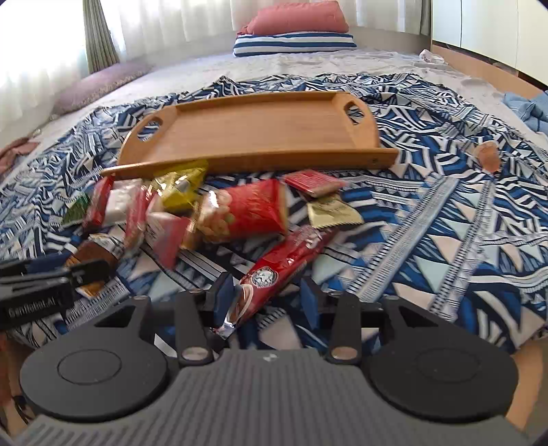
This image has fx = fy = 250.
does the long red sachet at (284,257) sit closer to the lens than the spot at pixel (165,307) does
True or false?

false

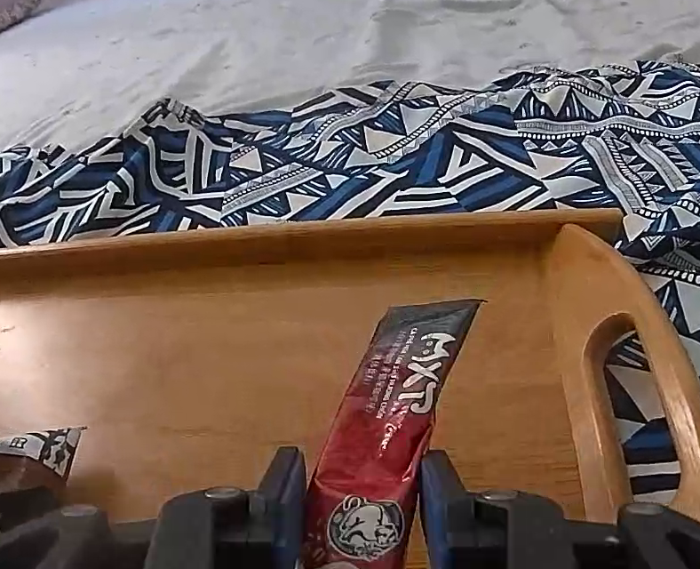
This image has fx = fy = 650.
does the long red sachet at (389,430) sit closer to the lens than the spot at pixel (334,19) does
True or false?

true

